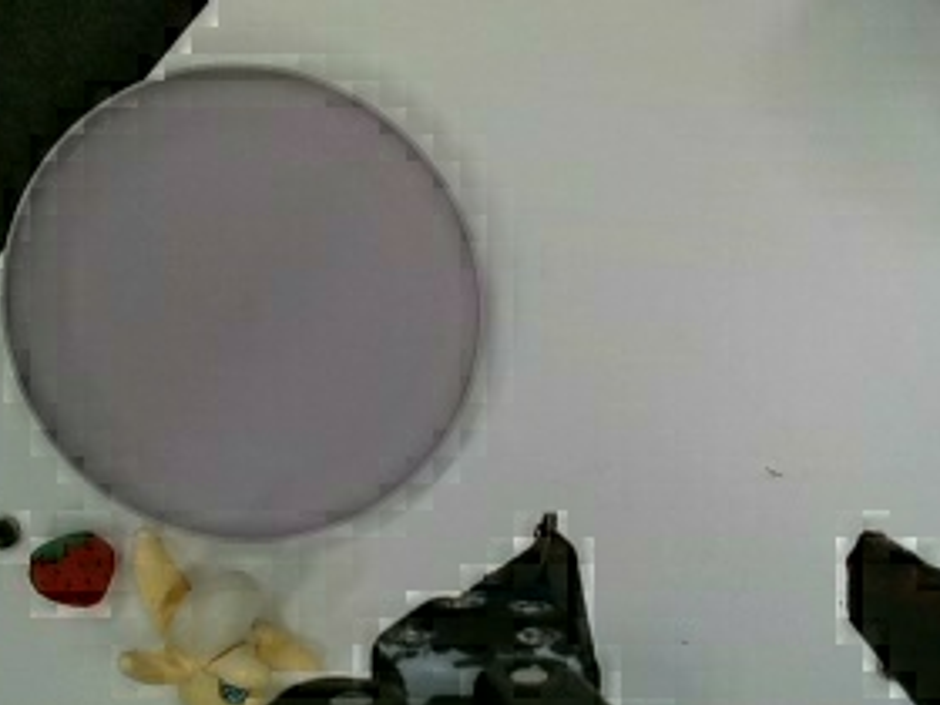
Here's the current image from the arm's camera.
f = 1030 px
Q1. Is the strawberry at (68, 565) small enough across to fit a 3 inches opening? Write 1 for yes and 0 for no.
A1. 1

Q2. Quick check: width of the grey-lilac plate at (243, 303)? Reply in plain English.
A2. 8.6 inches or so.

Q3. what depth is the grey-lilac plate at (243, 303) at
Reply in plain English.
A3. Estimated at 18.9 inches.

Q4. What's the depth of the yellowish toy at (209, 646) in this frame? Reply in plain English.
A4. I'd say 18.9 inches.

